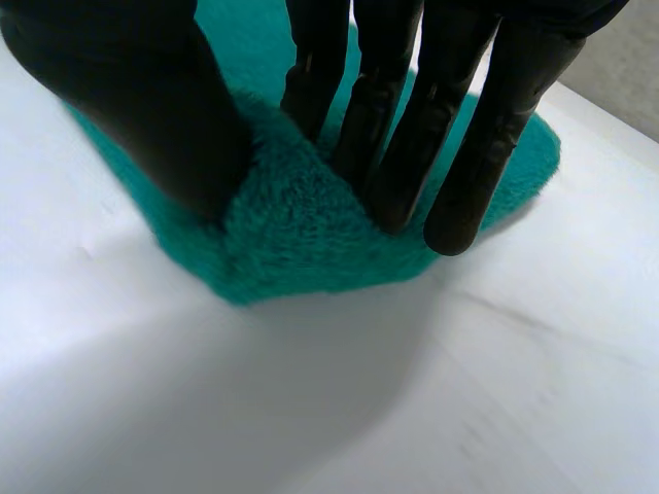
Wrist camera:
Can you tell how far point [31, 297] is from the camera? Answer in a sentence. -> Its depth is about 3.8 inches.
Now find how far point [497, 449] is from point [266, 431]. Tell me briefly. -> Roughly 2.5 inches.
Which has the larger distance to the camera, point [207, 349] or point [617, 338]? Answer in a sentence. -> That would be point [617, 338].
In this photo, does point [281, 338] lie less than 3 inches from the point the shot was taken from? -> Nope.
